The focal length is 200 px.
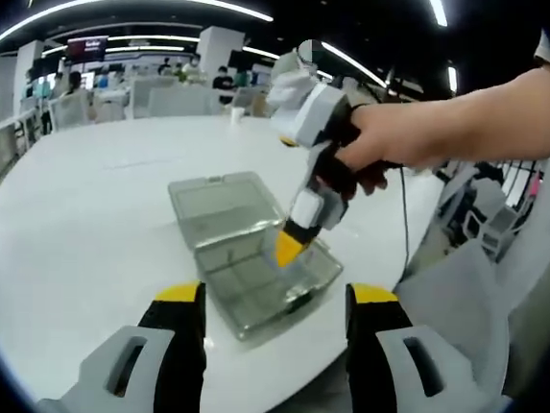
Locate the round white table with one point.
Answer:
(81,206)

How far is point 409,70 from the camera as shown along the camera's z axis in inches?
125.32

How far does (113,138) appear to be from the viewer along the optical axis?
0.570m

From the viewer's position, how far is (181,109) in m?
0.999

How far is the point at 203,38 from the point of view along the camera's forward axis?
3.004 metres

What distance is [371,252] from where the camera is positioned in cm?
37.2

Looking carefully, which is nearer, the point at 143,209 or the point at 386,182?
the point at 386,182

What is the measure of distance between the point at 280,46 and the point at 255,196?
17.181ft

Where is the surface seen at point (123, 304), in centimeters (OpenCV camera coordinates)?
(-18.3, 12.2, 17.6)

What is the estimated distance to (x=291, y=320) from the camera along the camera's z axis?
0.227 meters

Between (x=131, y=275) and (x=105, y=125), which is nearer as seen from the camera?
(x=131, y=275)

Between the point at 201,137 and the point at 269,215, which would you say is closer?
the point at 269,215

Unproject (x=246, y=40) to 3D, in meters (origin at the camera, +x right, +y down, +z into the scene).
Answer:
(-0.656, -3.844, 3.574)

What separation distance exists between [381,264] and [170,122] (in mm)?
1033

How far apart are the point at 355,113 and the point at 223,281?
9.88 inches

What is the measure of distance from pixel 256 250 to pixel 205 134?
24.92 inches

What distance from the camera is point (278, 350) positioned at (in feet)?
0.624

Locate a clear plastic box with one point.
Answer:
[244,263]

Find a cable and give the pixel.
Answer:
(405, 216)

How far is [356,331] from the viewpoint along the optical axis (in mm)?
68
